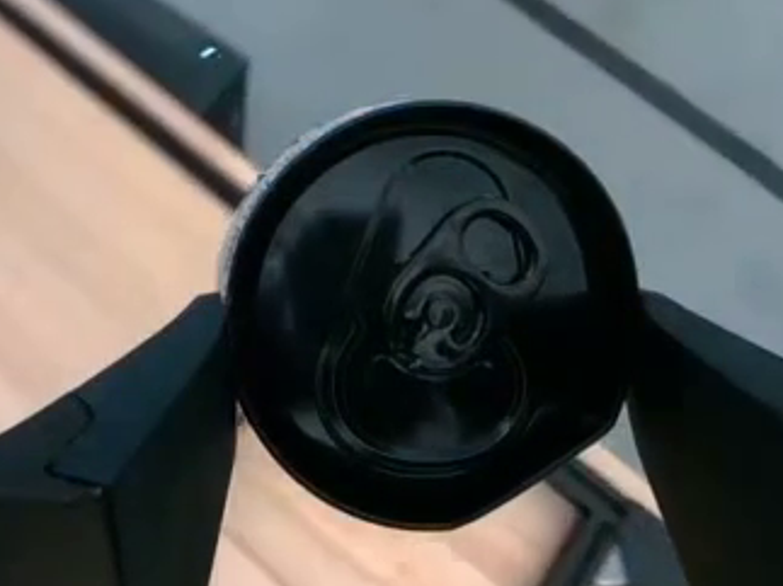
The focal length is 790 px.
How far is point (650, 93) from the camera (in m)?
1.71
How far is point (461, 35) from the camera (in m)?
1.67
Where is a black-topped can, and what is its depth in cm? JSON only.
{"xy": [430, 272], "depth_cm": 10.3}
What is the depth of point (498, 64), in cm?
165.4
